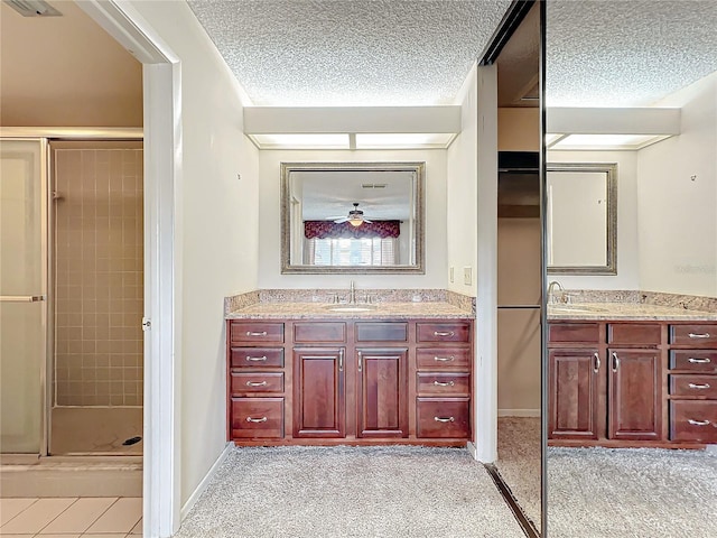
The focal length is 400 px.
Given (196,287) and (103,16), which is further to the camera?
(196,287)

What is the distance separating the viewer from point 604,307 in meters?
2.60

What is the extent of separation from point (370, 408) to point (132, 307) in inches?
83.1

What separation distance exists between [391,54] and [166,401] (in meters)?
2.15

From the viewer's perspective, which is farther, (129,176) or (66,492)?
(129,176)

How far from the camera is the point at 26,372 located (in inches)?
98.0

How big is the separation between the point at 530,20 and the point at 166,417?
2430 mm

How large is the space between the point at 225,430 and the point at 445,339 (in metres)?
1.51

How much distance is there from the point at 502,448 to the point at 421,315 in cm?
99

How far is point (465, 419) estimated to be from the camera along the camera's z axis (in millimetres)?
2535

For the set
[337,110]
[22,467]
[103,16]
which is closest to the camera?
[103,16]

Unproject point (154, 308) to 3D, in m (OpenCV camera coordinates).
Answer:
(-0.87, 0.17, 1.70)

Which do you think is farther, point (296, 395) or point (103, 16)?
point (296, 395)

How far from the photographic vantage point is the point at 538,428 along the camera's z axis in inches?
104

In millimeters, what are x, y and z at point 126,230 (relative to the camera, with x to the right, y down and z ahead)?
(-1879, -312, 3227)

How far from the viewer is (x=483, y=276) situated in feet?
7.95

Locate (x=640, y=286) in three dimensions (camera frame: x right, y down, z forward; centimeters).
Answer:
(182, 11, 258)

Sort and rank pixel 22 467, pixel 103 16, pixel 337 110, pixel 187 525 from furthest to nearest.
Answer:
pixel 337 110 → pixel 22 467 → pixel 187 525 → pixel 103 16

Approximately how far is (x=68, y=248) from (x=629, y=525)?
13.2ft

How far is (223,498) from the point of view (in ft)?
6.66

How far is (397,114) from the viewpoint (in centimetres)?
281

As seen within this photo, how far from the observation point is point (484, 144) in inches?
95.6

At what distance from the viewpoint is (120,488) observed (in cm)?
209
